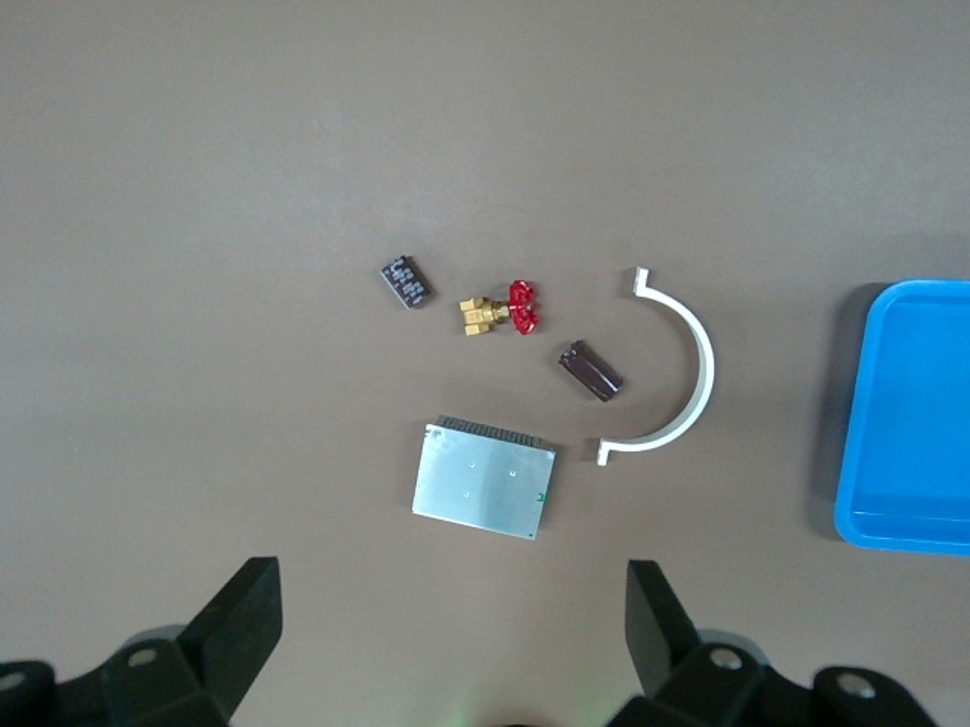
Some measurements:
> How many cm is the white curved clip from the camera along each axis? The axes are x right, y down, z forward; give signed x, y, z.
17.1, 6.4, 57.6
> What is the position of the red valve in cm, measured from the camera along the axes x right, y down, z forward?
3.1, -6.1, 54.5
